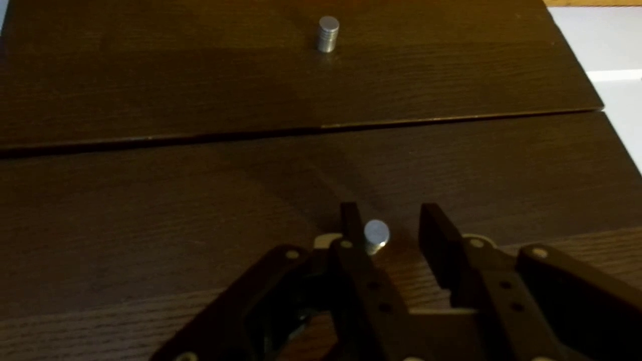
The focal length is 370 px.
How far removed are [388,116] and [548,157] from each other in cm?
9.1

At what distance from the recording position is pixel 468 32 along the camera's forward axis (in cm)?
23.3

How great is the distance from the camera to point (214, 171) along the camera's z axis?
0.17 meters

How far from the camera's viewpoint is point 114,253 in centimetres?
15.3

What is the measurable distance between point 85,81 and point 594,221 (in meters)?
0.27

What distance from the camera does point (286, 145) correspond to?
18.4 cm

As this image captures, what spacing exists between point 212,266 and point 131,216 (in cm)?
4.2

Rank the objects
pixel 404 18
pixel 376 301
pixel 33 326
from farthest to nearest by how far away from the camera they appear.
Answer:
pixel 404 18 → pixel 33 326 → pixel 376 301

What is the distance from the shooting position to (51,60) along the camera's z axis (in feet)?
0.62

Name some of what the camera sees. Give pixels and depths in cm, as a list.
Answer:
- ribbed silver cylindrical knob [328,35]: 20.3 cm
- small round silver metal knob [376,234]: 15.5 cm

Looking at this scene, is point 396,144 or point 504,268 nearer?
point 504,268

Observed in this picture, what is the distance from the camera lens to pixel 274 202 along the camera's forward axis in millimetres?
171

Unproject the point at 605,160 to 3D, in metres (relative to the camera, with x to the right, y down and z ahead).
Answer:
(0.157, -0.013, 0.205)

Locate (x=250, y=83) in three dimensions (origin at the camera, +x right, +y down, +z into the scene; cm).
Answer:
(-3.9, -5.3, 19.7)

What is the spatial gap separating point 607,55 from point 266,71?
3.223 ft

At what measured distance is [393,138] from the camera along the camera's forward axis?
19.4cm

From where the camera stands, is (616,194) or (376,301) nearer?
(376,301)

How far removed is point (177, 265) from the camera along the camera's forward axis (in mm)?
154
